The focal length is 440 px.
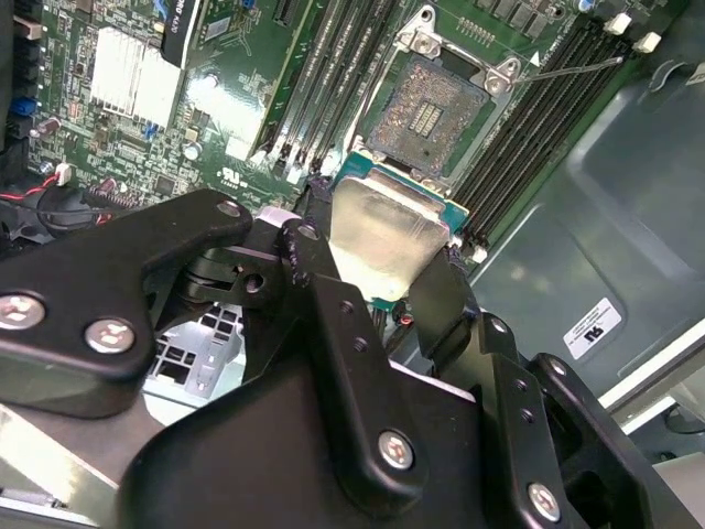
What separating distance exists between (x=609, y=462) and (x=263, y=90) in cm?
23.9

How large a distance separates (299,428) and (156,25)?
0.794 ft

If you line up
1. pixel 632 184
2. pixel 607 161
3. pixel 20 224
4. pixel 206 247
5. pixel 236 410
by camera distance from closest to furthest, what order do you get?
pixel 236 410 < pixel 206 247 < pixel 632 184 < pixel 607 161 < pixel 20 224

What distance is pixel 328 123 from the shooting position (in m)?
0.26

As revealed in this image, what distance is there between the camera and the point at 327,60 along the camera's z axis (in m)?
0.24

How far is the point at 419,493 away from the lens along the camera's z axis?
59 mm

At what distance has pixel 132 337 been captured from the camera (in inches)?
2.42

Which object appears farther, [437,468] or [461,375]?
[461,375]

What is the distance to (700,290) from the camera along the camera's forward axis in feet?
0.54

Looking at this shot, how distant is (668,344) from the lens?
0.16 m

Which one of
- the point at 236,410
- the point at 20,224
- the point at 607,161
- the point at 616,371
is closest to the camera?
the point at 236,410

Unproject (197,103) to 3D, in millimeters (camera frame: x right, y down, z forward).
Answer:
(-90, -94, 256)

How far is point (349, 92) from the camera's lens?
250 mm

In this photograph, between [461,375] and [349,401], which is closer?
[349,401]

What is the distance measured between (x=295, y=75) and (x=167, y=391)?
0.701ft

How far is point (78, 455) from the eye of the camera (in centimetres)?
5.5

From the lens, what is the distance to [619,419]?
181mm

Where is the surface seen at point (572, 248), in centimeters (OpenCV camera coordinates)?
(12.2, -0.8, 24.0)

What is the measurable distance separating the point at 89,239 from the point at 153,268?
0.01 m

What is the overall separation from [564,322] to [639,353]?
0.173ft

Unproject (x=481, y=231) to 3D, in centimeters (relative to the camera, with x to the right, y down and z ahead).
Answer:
(9.0, -2.1, 29.9)

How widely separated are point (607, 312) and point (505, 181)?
109 mm

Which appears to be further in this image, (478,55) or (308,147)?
(308,147)
